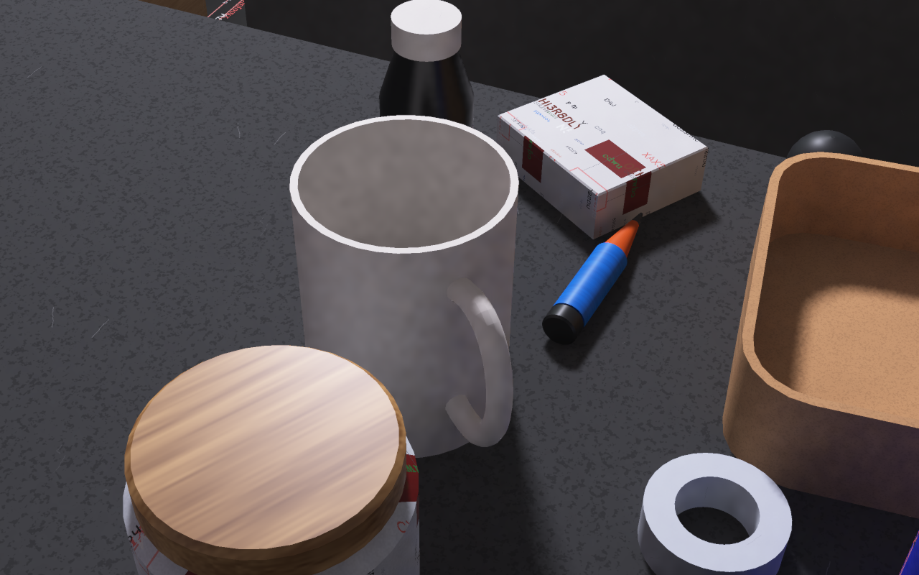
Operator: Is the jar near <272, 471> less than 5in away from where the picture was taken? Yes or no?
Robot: no
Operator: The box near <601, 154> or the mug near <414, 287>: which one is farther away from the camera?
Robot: That's the box.
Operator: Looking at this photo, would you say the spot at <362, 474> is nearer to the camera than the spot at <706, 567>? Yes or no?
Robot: yes
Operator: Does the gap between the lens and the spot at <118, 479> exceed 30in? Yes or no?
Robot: no
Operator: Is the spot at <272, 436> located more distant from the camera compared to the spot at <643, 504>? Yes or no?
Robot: no
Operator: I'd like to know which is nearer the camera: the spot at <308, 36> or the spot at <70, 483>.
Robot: The closer one is the spot at <70, 483>.
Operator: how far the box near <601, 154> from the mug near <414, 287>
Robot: Roughly 8.1in in a straight line.
